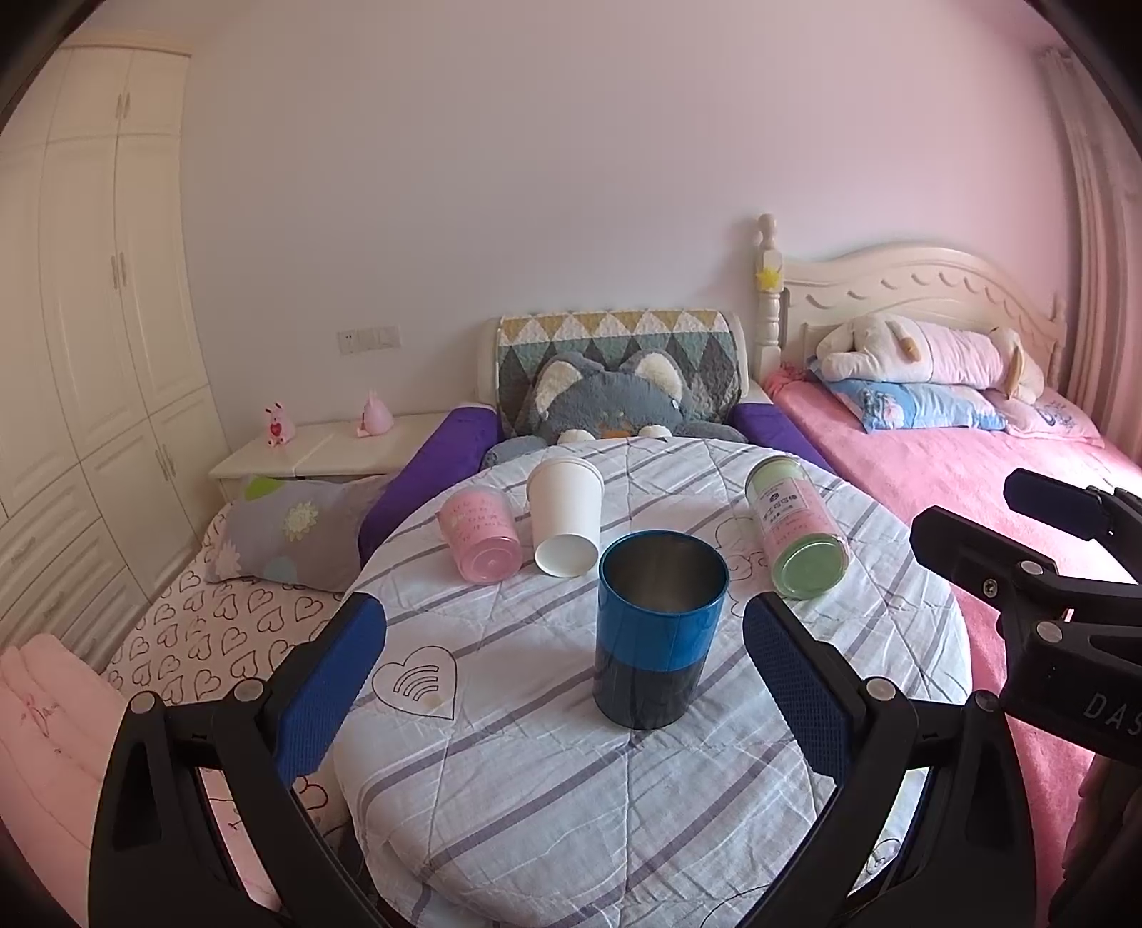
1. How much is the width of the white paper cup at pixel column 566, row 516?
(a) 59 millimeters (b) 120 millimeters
(a)
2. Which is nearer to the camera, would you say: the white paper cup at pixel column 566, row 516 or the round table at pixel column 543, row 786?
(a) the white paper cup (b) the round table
(b)
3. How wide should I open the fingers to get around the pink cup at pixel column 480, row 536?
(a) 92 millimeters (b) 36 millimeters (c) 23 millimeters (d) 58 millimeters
(d)
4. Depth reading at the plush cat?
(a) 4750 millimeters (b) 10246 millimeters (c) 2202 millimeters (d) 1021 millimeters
(d)
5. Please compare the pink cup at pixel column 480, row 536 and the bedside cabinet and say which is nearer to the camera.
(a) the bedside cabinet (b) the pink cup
(b)
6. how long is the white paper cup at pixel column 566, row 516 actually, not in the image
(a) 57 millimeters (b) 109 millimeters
(b)
